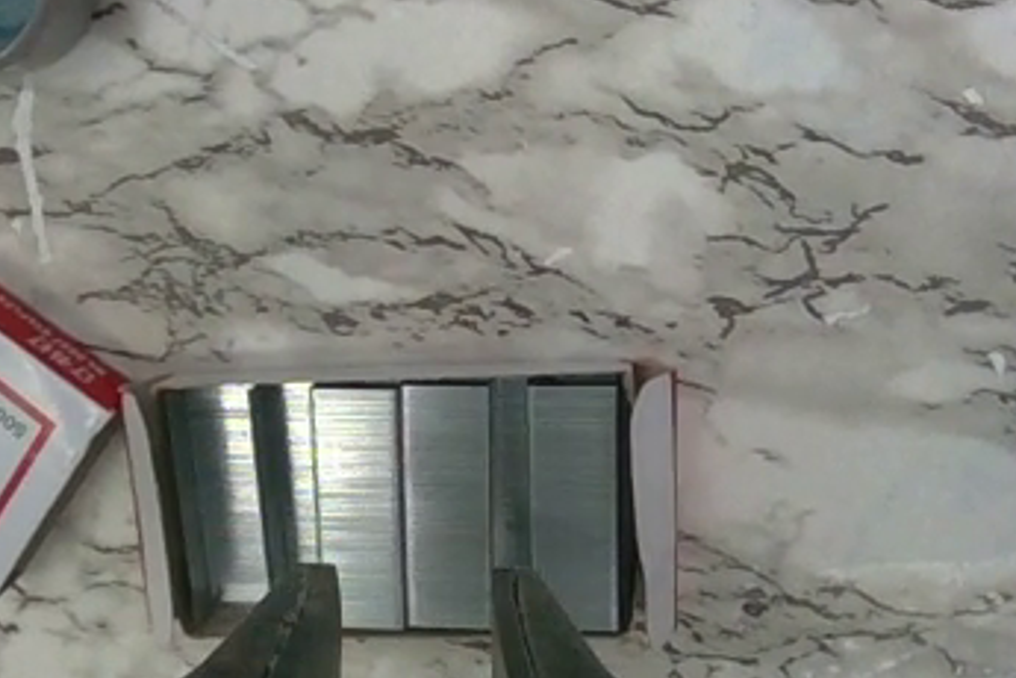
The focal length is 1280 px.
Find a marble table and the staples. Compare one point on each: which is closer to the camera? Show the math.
Marble table: at (979, 72), depth ≈ 16.3 cm
Staples: at (449, 490), depth ≈ 18.8 cm
Comparison: 16.3 < 18.8
Closer: marble table
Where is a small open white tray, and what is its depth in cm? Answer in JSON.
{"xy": [154, 514], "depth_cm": 19.3}
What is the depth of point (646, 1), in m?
0.166
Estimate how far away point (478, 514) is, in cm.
18.9
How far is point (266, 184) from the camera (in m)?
0.179
